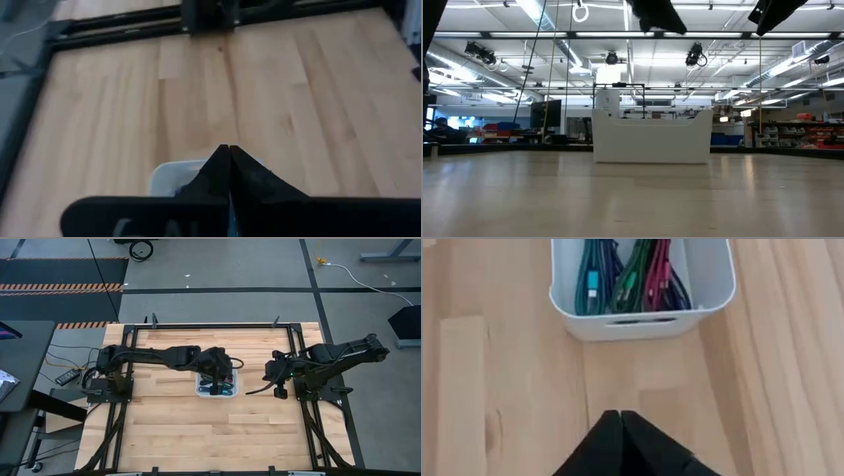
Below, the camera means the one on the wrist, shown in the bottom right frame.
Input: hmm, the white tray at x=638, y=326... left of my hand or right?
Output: Right.
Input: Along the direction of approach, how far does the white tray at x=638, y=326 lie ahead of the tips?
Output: 0.200 metres.
